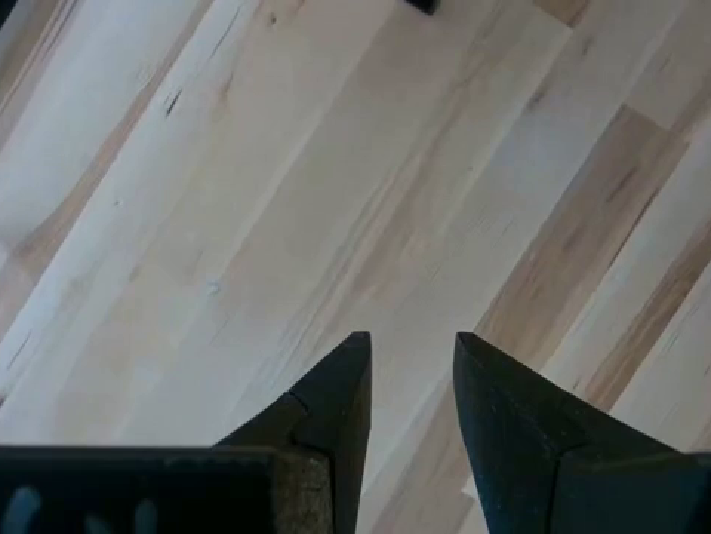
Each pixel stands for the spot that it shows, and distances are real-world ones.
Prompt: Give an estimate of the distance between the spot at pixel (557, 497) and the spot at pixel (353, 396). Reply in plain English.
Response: Between the spot at pixel (557, 497) and the spot at pixel (353, 396), the distance is 3.1 cm.

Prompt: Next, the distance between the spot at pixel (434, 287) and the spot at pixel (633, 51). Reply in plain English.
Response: The spot at pixel (434, 287) and the spot at pixel (633, 51) are 17.1 cm apart.

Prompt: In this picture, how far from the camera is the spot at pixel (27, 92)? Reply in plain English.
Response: Relative to the camera, the spot at pixel (27, 92) sits at a depth of 28.1 cm.

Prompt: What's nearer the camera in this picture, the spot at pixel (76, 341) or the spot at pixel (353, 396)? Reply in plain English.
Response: Comparing the spot at pixel (76, 341) and the spot at pixel (353, 396), the smaller distance from the camera belongs to the spot at pixel (353, 396).

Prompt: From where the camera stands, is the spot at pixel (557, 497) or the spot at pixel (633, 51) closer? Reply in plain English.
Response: Measured from the camera, the closer of the spot at pixel (557, 497) and the spot at pixel (633, 51) is the spot at pixel (557, 497).

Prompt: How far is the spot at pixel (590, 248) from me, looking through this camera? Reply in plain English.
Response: The spot at pixel (590, 248) appears at a camera distance of 26.1 cm.

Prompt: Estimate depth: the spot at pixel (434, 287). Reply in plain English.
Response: Along the camera's viewing axis, the spot at pixel (434, 287) is 26.7 cm out.

